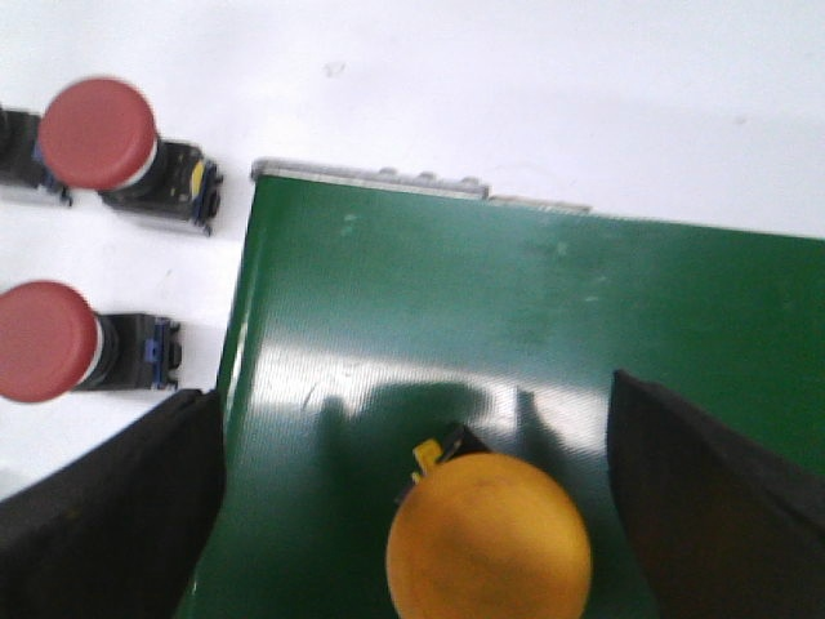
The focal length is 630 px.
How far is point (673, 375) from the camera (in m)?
0.19
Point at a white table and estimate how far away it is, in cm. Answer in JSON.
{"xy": [516, 90], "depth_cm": 28.7}
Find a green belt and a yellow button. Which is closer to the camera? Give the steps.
Green belt: pixel (542, 335), depth ≈ 19.8 cm
Yellow button: pixel (489, 548), depth ≈ 12.6 cm
Comparison: 12.6 < 19.8
Answer: yellow button
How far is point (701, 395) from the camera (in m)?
0.19
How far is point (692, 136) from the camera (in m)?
0.28
